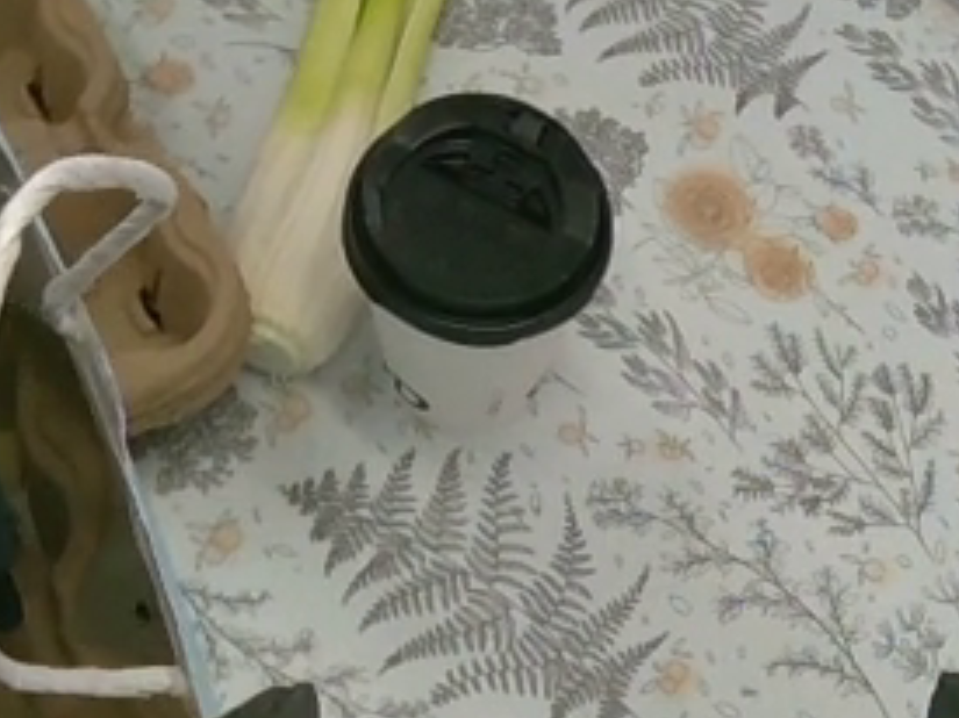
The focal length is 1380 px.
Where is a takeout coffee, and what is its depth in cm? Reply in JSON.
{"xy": [476, 231], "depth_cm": 44.7}
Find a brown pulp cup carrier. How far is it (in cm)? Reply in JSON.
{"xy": [26, 29], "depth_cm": 53.0}
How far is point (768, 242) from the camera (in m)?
0.603
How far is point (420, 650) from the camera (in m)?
0.515
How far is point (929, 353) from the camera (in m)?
0.596
